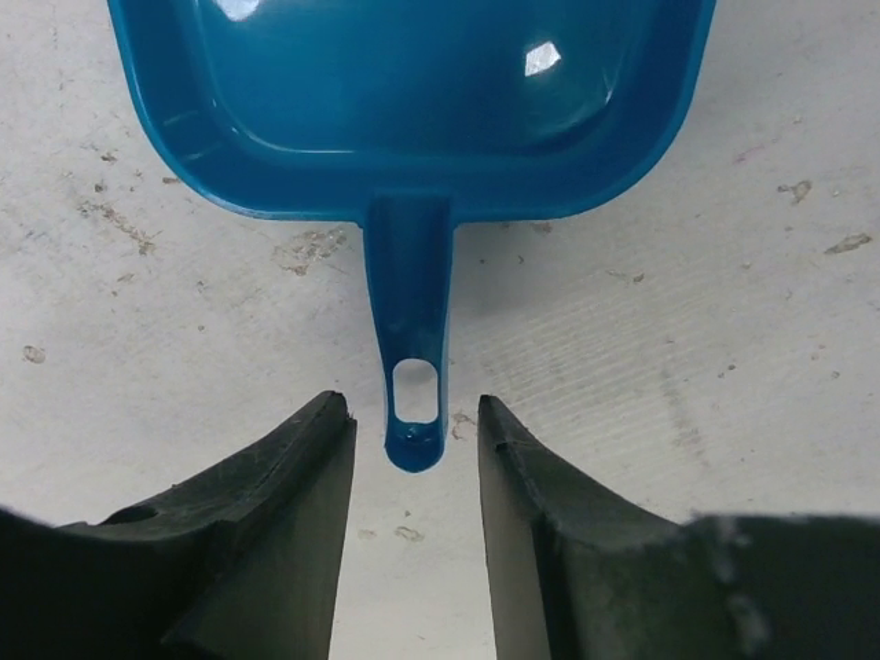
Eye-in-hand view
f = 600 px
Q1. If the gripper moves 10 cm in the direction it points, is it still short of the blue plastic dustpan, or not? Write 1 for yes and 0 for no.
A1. 0

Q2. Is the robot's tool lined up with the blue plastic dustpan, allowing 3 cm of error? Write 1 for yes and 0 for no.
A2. 0

